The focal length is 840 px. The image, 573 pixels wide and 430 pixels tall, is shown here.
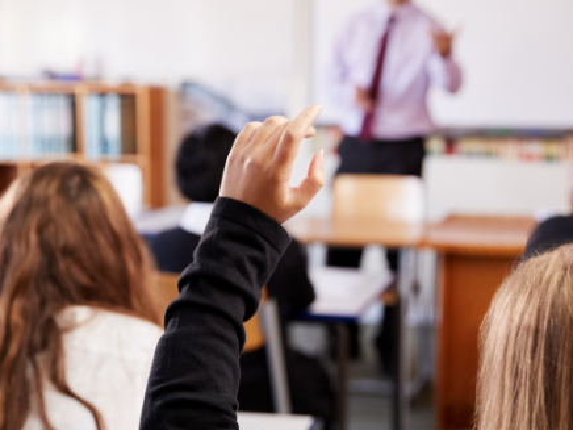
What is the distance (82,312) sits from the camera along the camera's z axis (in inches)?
50.0

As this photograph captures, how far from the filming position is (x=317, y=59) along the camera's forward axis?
16.1 ft

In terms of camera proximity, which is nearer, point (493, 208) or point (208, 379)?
point (208, 379)

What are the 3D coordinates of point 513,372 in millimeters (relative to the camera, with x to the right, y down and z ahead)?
(153, 107, 573)

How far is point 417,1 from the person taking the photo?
15.5 feet

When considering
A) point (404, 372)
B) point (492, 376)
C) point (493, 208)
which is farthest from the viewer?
point (493, 208)

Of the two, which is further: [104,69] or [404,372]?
[104,69]

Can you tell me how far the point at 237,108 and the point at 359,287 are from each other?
232cm

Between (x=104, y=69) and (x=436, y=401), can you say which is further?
(x=104, y=69)

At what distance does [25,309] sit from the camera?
4.08 feet

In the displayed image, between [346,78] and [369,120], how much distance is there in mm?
362

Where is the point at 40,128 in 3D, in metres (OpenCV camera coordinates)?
(-1.42, -0.50, 4.83)

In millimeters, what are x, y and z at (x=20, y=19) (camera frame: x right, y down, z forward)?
(-1642, -1208, 5176)

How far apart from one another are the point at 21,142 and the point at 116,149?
22.2 inches

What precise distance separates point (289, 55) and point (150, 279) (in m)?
3.60

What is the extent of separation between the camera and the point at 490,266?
318 centimetres

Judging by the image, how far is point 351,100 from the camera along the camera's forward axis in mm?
4597

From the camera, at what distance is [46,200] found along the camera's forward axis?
1.36m

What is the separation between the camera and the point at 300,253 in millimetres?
2575

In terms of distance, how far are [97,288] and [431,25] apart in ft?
12.1

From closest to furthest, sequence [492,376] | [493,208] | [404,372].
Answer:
[492,376], [404,372], [493,208]

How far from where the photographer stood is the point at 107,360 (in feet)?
4.05

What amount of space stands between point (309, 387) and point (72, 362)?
147 cm
